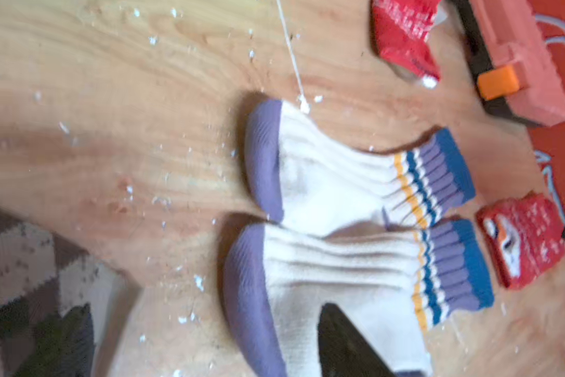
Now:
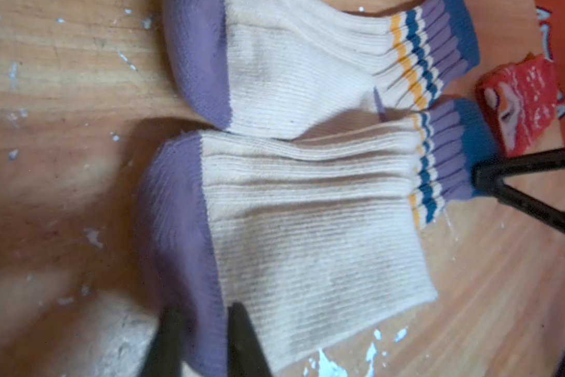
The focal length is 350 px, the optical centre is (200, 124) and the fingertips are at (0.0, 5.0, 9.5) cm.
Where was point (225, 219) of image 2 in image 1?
[277, 286]
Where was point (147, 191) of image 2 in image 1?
[235, 256]
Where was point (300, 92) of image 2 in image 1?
[327, 204]
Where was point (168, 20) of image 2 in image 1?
[248, 154]
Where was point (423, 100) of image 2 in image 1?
[424, 221]
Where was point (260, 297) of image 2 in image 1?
[302, 339]
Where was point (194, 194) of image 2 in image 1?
[260, 264]
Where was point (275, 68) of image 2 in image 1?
[310, 187]
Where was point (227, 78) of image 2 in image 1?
[281, 191]
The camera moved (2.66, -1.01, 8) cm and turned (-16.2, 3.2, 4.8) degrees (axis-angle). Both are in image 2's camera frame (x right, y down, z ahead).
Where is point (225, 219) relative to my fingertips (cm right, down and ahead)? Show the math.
Match in image 1: (277, 286)
Lens distortion: small, but non-square pixels can throw off triangulation
Estimated depth ≈ 12.6 cm
Right of the camera ≈ 0.9 cm
Down from the camera ≈ 3.2 cm
From the fingertips = (right, down, depth) − fingertips = (0.9, 3.2, 12.6) − (0.0, 5.0, 9.5) = (0.9, -1.8, 3.1) cm
Between the fingers? no
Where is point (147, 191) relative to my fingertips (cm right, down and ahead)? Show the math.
Match in image 1: (235, 256)
Lens distortion: small
With the camera's turn undone = (235, 256) rotated by (16.2, -3.2, -4.8) degrees = (220, 149)
Parallax in x = 220 − 147 = 73 px
Pixels from centre = 220 − 200 = 20 px
Depth = (focal length × move right − pixels from centre × move ahead) / parallax = (350 × 2.66 − 20 × 8) / 73 = (931 − 160) / 73 = 771 / 73 = 10.6 cm
Right of the camera = (x − centre x) × depth / focal length = (147 − 200) × 10.6 / 350 = -1.6 cm
Down from the camera = (y − centre y) × depth / focal length = (191 − 124) × 10.6 / 350 = 2.0 cm
From the fingertips = (right, down, depth) − fingertips = (-1.6, 2.0, 10.6) − (0.0, 5.0, 9.5) = (-1.6, -3.0, 1.1) cm
Between the fingers? no
